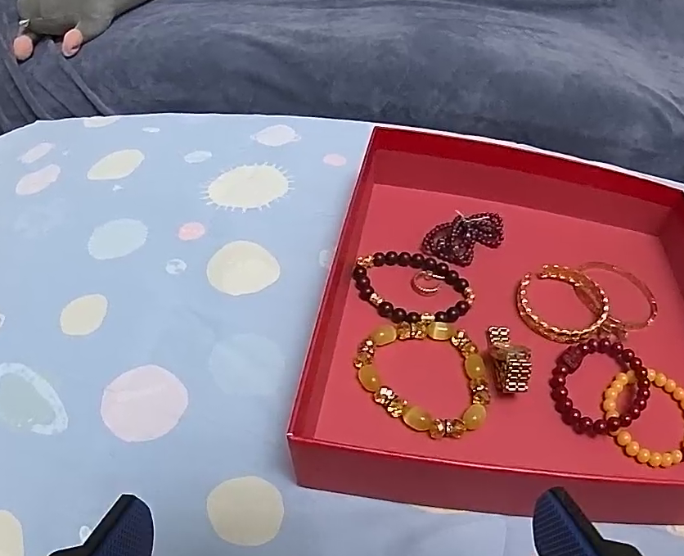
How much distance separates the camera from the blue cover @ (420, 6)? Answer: 91.0 cm.
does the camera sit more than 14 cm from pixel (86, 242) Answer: Yes.
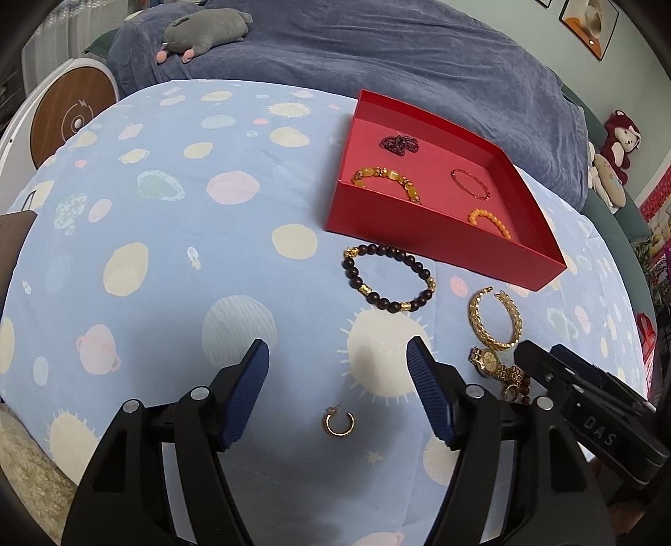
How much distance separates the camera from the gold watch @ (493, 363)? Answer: 16.3 cm.
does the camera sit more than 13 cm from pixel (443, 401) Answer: No.
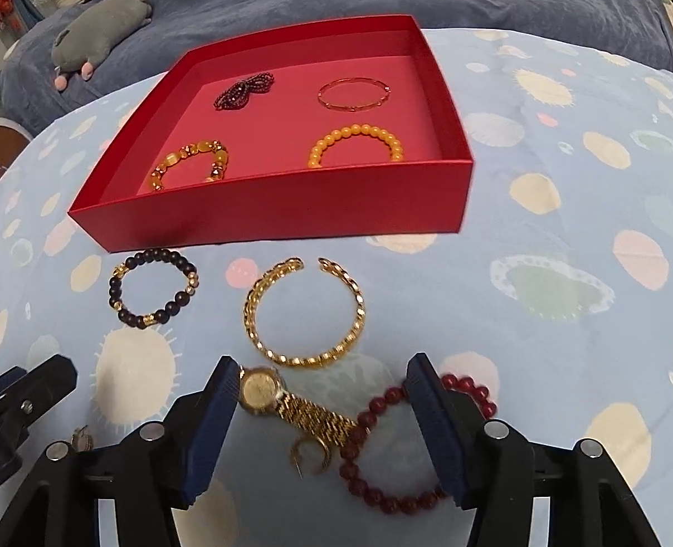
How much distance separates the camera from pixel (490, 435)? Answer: 7.2 cm.
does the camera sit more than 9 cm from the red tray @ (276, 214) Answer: Yes.
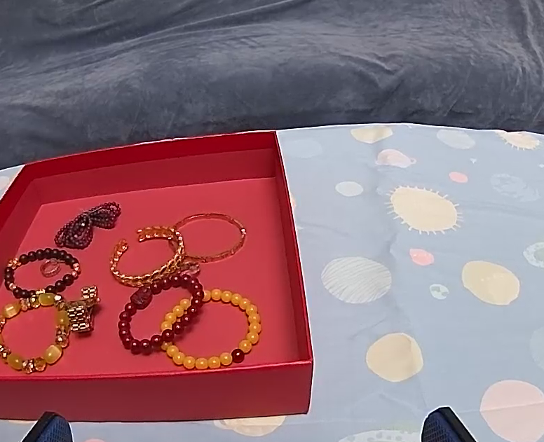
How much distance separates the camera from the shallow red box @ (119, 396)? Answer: 19.4 cm.
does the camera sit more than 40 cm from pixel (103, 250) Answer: No.
